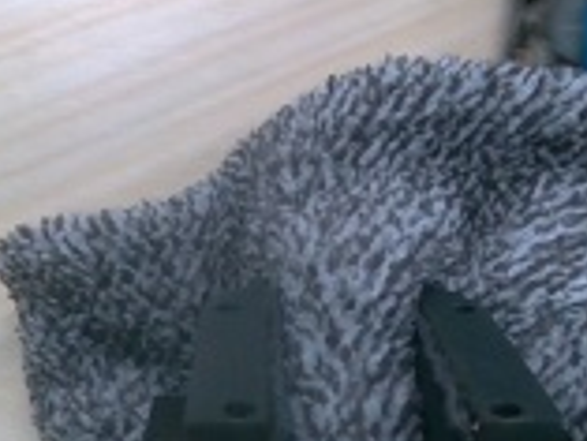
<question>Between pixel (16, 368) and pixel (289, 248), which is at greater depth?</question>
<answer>pixel (16, 368)</answer>
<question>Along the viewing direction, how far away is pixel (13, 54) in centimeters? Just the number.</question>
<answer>15.8</answer>
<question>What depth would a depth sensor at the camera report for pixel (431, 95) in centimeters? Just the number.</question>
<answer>9.6</answer>
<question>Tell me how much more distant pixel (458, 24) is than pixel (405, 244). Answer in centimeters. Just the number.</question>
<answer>8.5</answer>
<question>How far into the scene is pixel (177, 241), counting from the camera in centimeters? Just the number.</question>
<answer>10.6</answer>
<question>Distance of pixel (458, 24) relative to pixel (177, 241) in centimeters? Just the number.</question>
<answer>9.6</answer>
